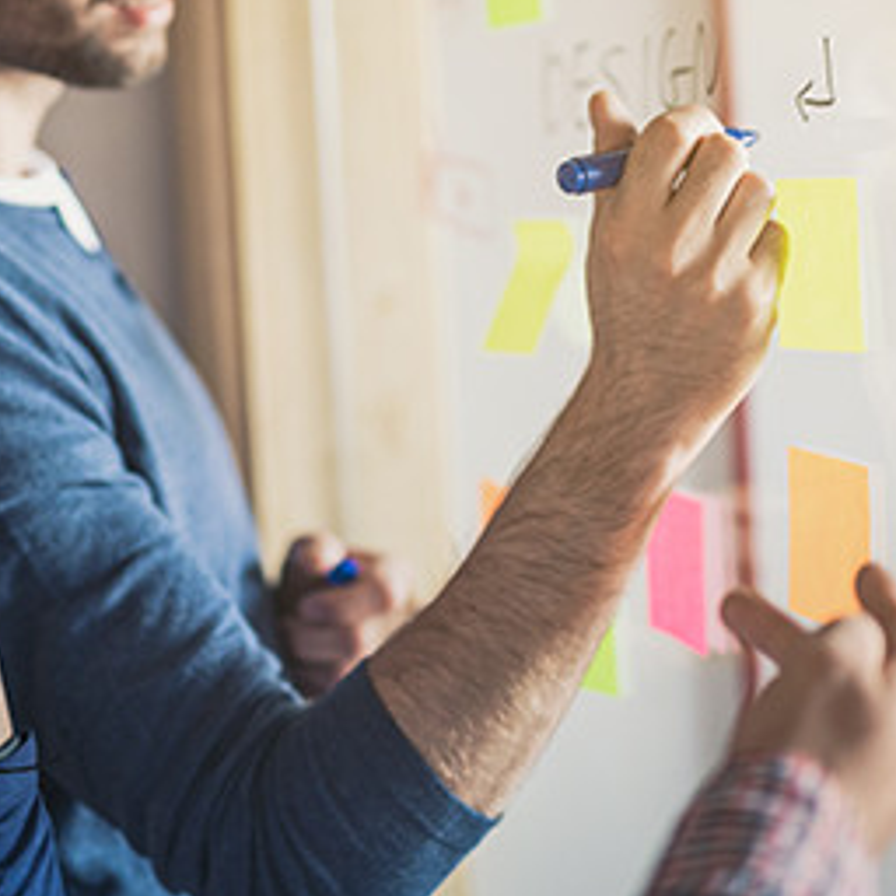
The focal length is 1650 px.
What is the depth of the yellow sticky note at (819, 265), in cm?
95.6
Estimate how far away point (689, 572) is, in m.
1.100
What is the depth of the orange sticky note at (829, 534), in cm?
98.9
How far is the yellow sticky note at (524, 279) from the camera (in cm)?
124.8
